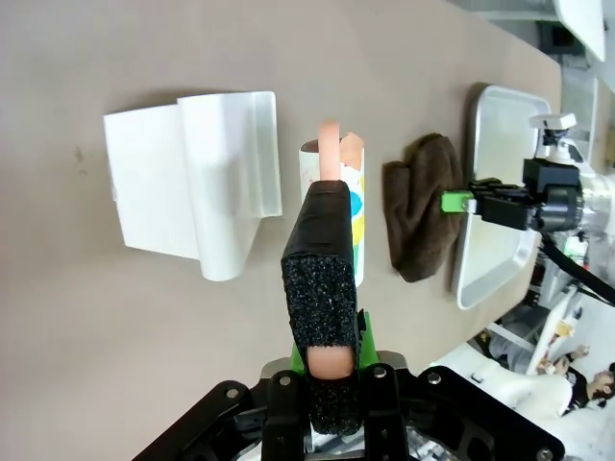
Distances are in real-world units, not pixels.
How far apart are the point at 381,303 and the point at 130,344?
1.018 feet

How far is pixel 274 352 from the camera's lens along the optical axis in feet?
1.24

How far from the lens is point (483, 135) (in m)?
0.47

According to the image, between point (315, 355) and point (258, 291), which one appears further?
point (258, 291)

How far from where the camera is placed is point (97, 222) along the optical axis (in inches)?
9.08

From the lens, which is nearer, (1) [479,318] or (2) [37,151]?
(2) [37,151]

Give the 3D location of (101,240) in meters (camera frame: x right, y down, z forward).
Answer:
(-0.167, -0.006, 0.237)

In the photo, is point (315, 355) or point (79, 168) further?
point (79, 168)

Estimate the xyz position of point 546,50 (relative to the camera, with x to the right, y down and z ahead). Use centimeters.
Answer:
(202.0, -172.6, 219.4)

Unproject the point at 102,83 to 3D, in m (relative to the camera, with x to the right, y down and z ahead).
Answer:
(-0.152, -0.118, 0.197)

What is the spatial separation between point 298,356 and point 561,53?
12.302 ft

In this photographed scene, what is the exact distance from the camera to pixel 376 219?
395mm

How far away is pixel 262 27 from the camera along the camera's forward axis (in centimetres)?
24.6

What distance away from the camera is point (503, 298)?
2.388ft

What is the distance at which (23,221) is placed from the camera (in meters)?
0.19

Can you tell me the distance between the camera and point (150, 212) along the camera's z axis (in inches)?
8.81

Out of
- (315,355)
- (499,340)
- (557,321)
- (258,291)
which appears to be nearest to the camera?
(315,355)

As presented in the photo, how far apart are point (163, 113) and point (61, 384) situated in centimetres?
26.2

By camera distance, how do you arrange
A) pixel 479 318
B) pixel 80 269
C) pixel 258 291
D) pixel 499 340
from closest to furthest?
pixel 80 269 < pixel 258 291 < pixel 479 318 < pixel 499 340

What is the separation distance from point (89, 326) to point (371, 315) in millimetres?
336

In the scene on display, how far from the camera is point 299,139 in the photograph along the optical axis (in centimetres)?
30.5

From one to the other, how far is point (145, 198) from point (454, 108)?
38.5cm

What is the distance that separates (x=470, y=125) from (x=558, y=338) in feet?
6.95
